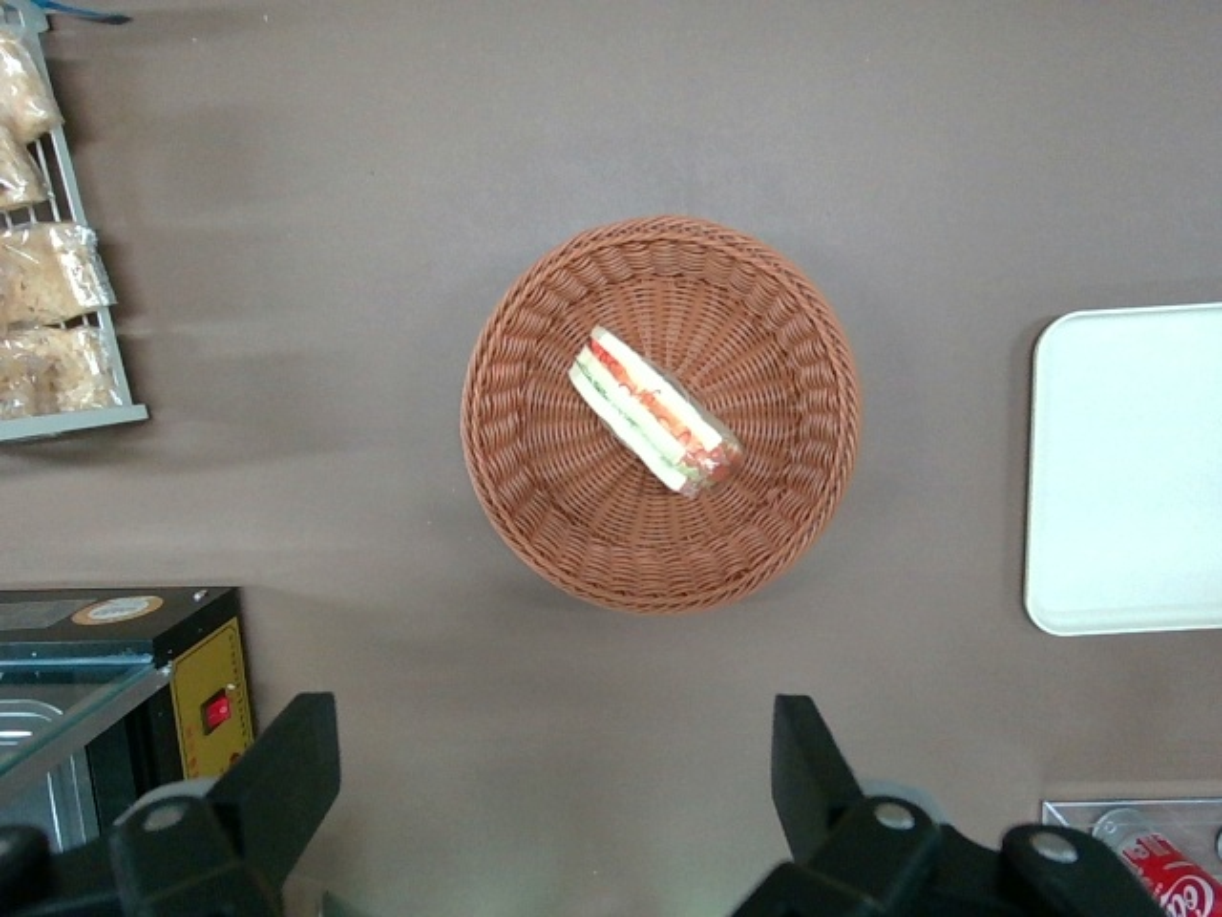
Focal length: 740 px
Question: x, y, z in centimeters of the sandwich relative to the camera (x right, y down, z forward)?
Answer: [2.8, -3.9, 49.7]

